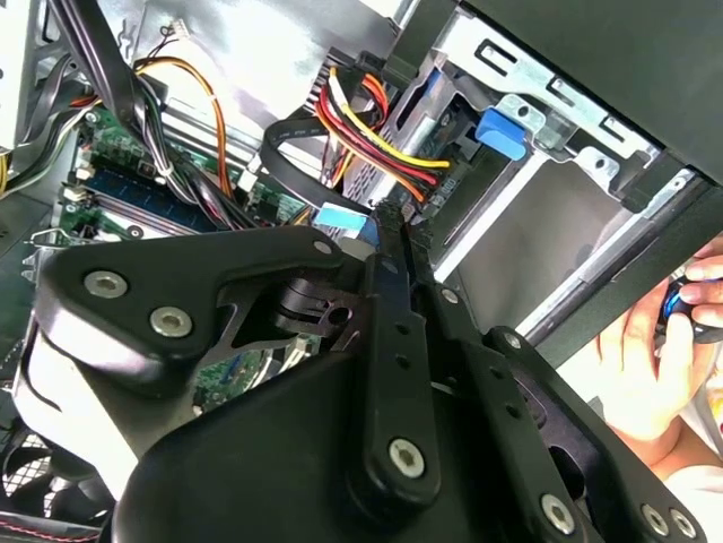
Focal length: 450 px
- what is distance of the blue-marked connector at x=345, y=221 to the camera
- ~146 millimeters.
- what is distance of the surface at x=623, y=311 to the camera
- ~174 millimeters.
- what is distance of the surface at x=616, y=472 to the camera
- ~85 millimeters.
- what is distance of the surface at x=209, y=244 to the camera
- ~92 millimeters.
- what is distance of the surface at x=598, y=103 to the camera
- ~130 millimeters.
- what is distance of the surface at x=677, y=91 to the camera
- ~125 millimeters.
